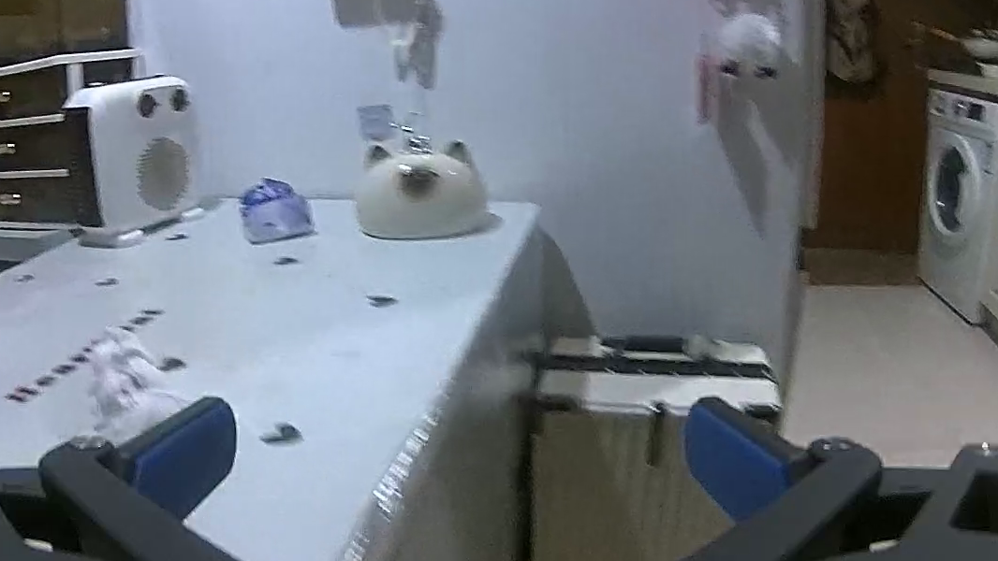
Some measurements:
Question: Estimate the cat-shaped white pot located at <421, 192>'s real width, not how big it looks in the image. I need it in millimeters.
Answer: About 164 mm.

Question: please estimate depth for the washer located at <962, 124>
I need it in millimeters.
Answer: About 2108 mm.

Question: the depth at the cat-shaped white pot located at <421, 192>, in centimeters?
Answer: About 87.5 cm.

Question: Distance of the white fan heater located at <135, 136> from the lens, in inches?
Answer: About 36.4 in.

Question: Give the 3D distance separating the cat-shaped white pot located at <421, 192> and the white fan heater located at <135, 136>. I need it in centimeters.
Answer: About 43.5 cm.

